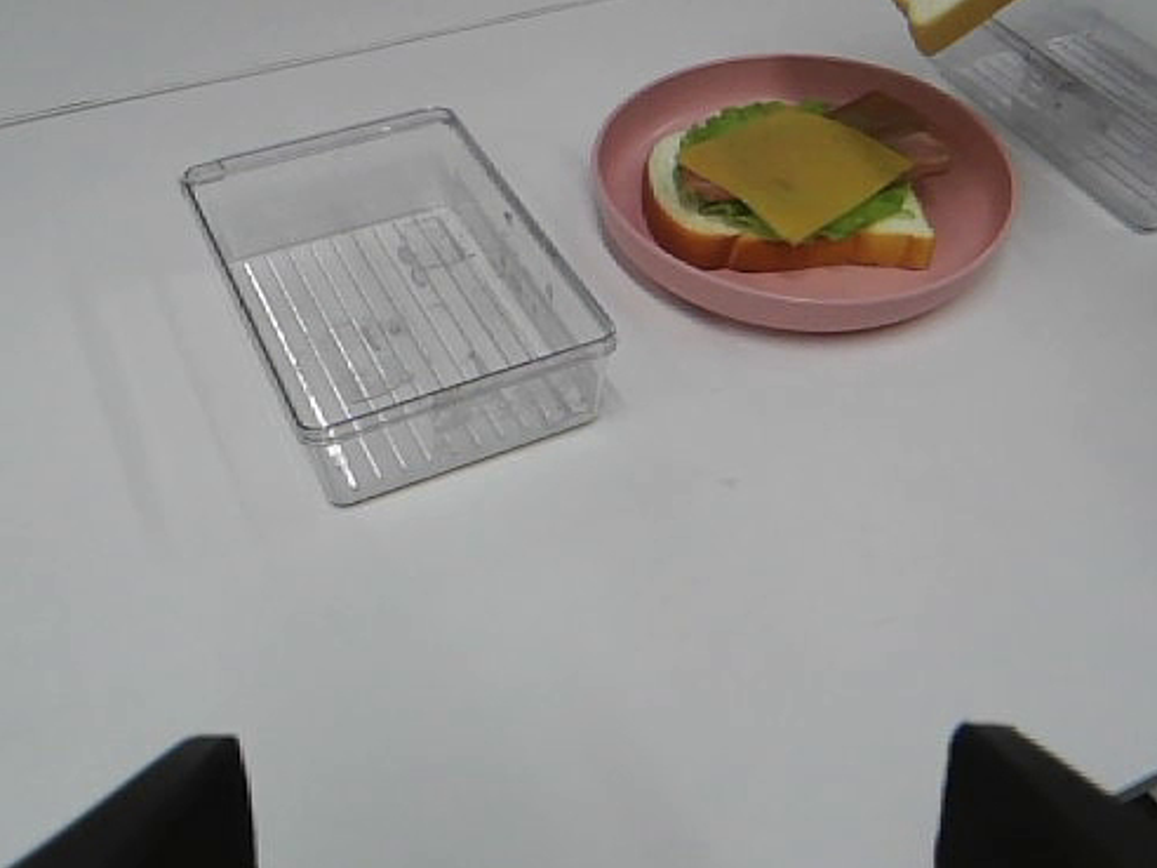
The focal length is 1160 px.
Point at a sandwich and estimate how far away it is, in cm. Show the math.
Location: (767, 187)
Opposite edges: (644, 187), (917, 179)
Size in the image = √((917 - 644)² + (187 - 179)²) = 273 px
Actual size ≈ 13.4 cm
Distance = focal length × actual size / size in the image = 1160 × 13.4 / 273 = 56.9 cm
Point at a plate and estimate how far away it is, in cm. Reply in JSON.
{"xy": [970, 203], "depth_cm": 58.6}
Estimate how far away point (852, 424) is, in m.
0.51
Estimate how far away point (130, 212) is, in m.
0.59
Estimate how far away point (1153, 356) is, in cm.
53.8
